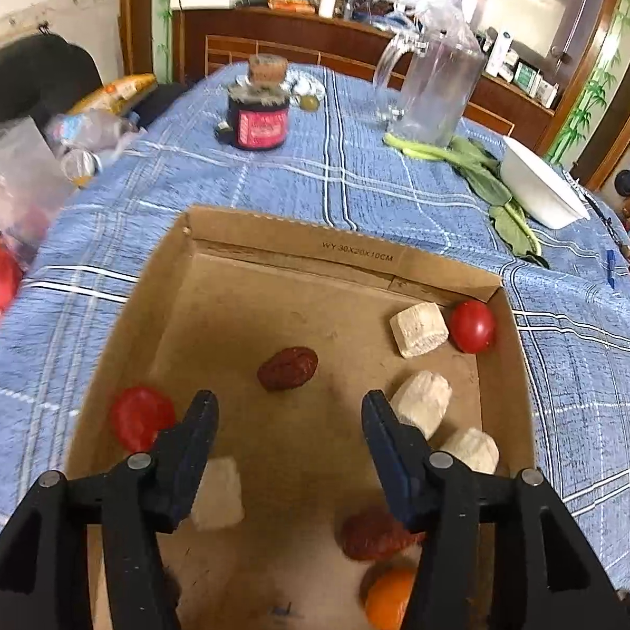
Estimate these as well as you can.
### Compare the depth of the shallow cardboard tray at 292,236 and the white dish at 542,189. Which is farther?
the white dish

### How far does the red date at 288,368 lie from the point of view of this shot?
6 inches

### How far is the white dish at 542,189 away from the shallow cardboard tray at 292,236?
12 inches

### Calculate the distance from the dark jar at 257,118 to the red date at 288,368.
9 inches

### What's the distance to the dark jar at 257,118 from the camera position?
10 inches

